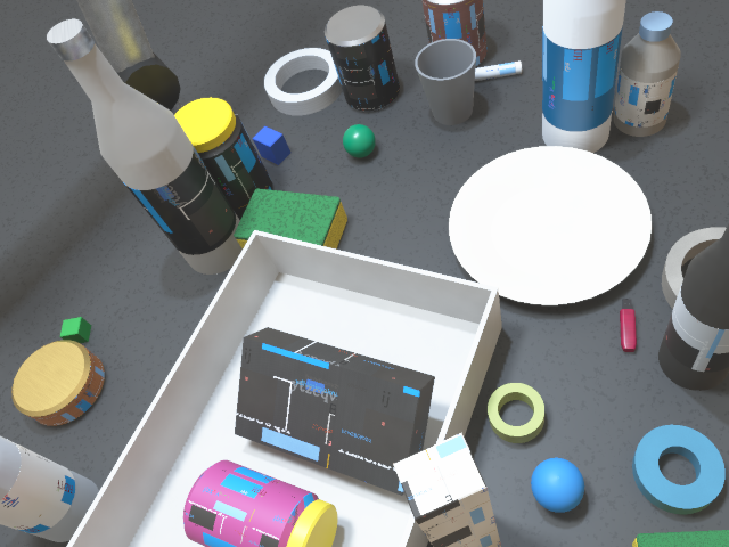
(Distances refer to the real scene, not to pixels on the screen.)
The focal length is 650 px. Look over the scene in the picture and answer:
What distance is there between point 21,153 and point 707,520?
0.957m

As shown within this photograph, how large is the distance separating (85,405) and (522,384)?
44.1 cm

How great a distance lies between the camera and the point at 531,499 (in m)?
0.546

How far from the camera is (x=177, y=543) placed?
23.35 inches

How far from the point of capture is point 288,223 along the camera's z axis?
2.362 ft

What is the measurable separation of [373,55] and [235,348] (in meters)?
0.376

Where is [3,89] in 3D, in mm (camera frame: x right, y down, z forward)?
(-562, -288, 1052)

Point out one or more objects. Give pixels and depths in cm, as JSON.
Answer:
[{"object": "block", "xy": [271, 145], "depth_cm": 80.2}, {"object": "can", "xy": [58, 383], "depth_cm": 67.8}, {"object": "sponge", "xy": [293, 218], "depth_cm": 72.3}]

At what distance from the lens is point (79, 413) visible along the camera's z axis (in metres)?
0.684

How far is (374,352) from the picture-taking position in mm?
652

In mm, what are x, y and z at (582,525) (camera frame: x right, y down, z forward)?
(179, 207, 525)

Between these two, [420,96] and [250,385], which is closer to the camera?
[250,385]

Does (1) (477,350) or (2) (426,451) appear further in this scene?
(1) (477,350)

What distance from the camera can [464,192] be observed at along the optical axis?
0.715 meters

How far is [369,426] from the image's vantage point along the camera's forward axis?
545 mm

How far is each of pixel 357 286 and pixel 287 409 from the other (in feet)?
0.529

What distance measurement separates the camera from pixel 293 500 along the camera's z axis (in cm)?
52.5

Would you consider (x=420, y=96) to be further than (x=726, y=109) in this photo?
Yes
